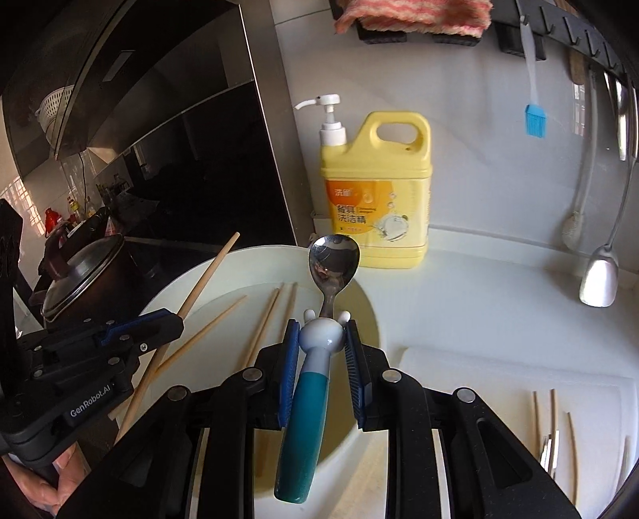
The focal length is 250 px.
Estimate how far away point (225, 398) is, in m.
0.066
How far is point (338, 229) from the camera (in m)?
0.339
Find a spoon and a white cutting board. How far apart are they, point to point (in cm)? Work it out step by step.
Spoon: at (333, 260), depth ~ 16.3 cm
White cutting board: at (499, 383), depth ~ 18.2 cm
Offset in the image plane ~ 21.0 cm
Depth offset = 18.2 - 16.3 = 1.9 cm
Total distance = sqrt(offset in the image plane**2 + depth offset**2) = sqrt(21.0**2 + 1.9**2) = 21.1 cm
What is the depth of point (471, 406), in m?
0.059
